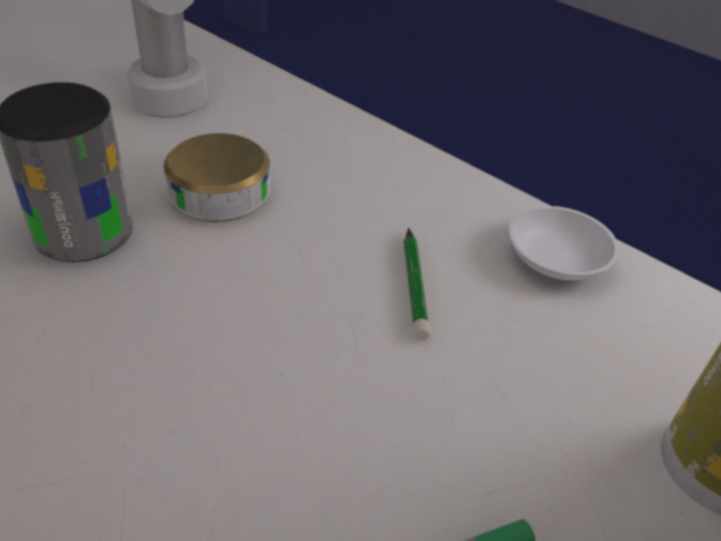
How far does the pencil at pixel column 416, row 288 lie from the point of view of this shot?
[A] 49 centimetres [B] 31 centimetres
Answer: A
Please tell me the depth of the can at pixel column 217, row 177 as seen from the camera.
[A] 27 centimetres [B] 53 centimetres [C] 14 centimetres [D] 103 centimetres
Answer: B
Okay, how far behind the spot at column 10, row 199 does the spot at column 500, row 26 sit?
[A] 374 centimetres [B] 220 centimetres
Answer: B
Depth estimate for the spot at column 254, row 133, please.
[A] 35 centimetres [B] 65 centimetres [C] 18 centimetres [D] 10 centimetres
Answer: B
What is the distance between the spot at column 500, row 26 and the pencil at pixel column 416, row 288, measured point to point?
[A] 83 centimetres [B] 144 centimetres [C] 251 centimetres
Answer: C
